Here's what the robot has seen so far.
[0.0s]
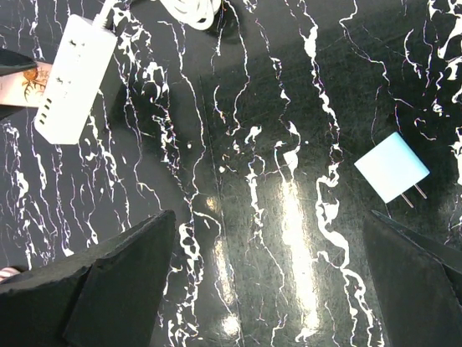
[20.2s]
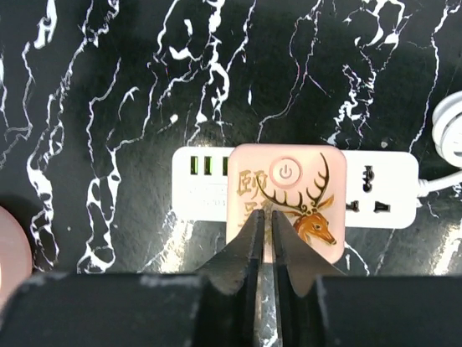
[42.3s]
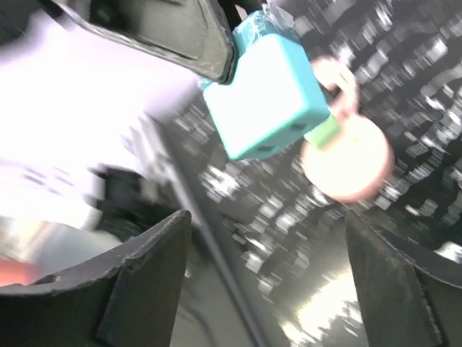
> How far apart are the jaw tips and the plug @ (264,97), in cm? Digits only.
5.6
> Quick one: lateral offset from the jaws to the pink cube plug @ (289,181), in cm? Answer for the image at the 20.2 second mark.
1.0 right
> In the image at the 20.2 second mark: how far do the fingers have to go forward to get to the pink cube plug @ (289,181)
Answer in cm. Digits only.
1.5
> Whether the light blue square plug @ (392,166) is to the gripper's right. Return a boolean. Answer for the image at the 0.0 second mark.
true
